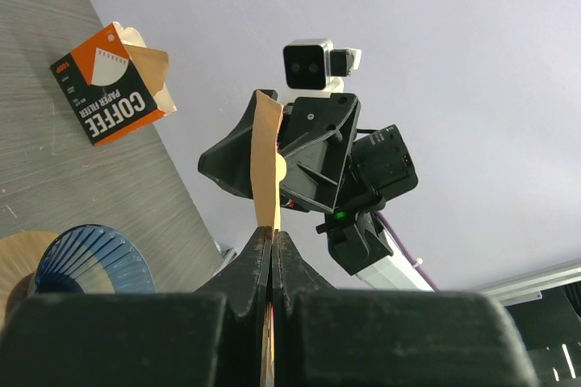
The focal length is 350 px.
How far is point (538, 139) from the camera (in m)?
0.667
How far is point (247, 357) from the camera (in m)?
0.054
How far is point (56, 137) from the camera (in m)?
0.483
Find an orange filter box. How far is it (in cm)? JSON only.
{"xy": [111, 72], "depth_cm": 50.3}
